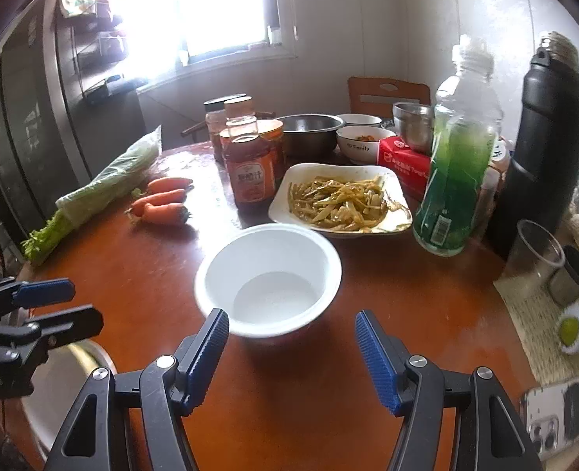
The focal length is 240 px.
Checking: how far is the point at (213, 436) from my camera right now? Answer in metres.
About 0.125 metres
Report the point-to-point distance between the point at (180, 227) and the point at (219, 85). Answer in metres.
About 1.144 metres
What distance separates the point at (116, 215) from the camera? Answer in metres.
About 0.391 metres
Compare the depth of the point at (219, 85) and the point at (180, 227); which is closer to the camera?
The point at (180, 227)
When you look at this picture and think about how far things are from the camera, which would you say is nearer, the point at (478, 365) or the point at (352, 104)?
The point at (478, 365)
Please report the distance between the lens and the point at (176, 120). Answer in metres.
About 1.186 metres
